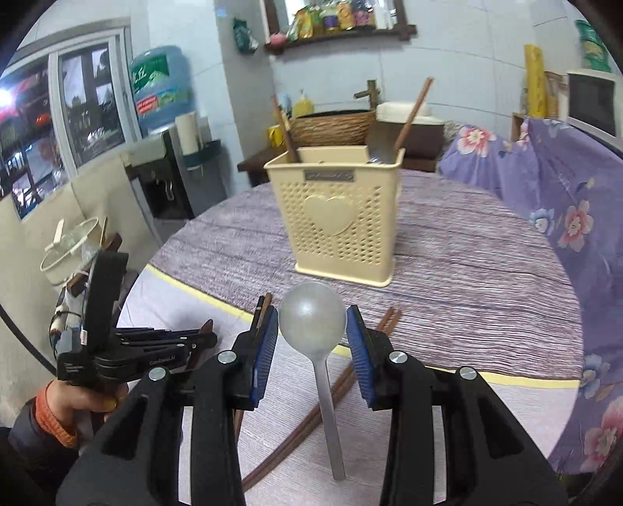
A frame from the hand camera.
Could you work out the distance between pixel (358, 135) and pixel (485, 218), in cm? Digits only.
59

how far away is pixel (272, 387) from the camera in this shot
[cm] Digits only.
20

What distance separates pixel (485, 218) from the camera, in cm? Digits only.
36

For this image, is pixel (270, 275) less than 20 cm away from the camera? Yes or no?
No.

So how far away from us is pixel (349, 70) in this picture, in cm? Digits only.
93

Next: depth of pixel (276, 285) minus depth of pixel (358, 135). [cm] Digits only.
-48

